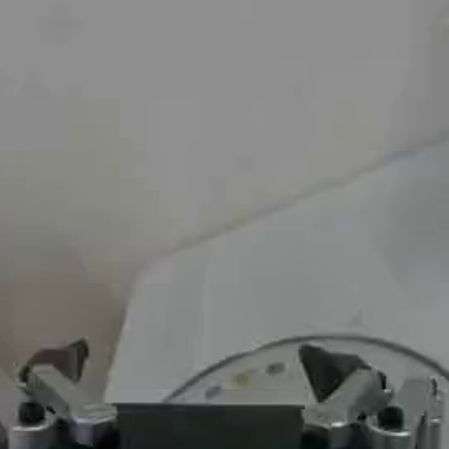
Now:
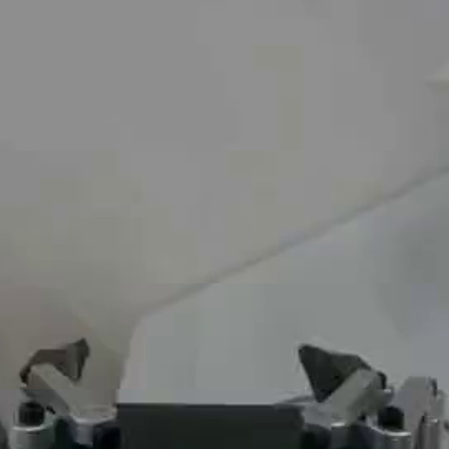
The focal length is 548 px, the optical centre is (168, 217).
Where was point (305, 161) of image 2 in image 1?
[316, 115]
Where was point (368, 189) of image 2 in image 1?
[378, 146]
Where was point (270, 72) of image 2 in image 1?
[286, 21]
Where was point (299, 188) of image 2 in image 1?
[308, 141]
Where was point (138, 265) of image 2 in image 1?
[144, 213]
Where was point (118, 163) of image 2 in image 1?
[129, 109]
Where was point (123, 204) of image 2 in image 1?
[132, 151]
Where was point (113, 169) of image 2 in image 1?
[124, 115]
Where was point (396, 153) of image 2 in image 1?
[409, 110]
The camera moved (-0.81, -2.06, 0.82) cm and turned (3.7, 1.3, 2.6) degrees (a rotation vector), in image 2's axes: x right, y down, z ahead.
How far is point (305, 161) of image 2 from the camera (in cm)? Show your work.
In image 1: (316, 115)
Lens distortion: small
Corrected for the turn = (316, 115) rotated by (-3.7, -1.3, -2.6) degrees = (297, 145)
Parallax in y = 145 - 161 = -16 px
Pixels from centre = 145 - 217 = -72 px
Depth = (focal length · move down - pixels from centre · move ahead) / parallax = (548 · (-2.06) - (-72) · 0.82) / (-16) = (-1128.88 - (-59.04)) / (-16) = -1069.84 / (-16) = 66.9 cm
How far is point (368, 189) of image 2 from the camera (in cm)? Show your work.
In image 1: (378, 146)
Lens distortion: small
Corrected for the turn = (378, 146) rotated by (-3.7, -1.3, -2.6) degrees = (360, 173)
Parallax in y = 173 - 189 = -16 px
Pixels from centre = 173 - 217 = -44 px
Depth = (focal length · move down - pixels from centre · move ahead) / parallax = (548 · (-2.06) - (-44) · 0.82) / (-16) = (-1128.88 - (-36.08)) / (-16) = -1092.8 / (-16) = 68.3 cm
